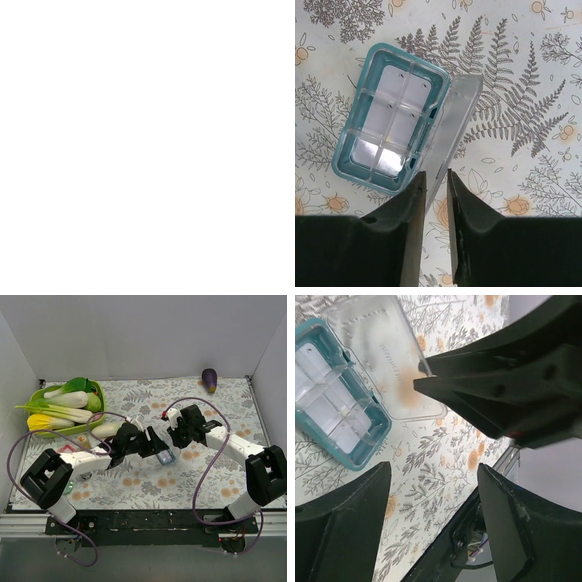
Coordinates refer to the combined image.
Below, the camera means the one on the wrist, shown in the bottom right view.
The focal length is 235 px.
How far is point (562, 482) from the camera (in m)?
0.66
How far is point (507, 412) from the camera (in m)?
0.16
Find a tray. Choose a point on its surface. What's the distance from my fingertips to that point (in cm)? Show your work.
Where the fingertips would meet: at (433, 468), depth ≈ 14.9 cm
Tray: at (321, 402), depth ≈ 19.3 cm
Forward = object depth - fingertip depth = 19.3 - 14.9 = 4.4 cm
Right of the fingertips ≈ -9.3 cm
Down from the fingertips ≈ -4.9 cm
Total distance = √(forward² + right² + down²) = √(4.4² + (-9.3)² + (-4.9)²) = 11.4 cm
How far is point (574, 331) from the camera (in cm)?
12.0
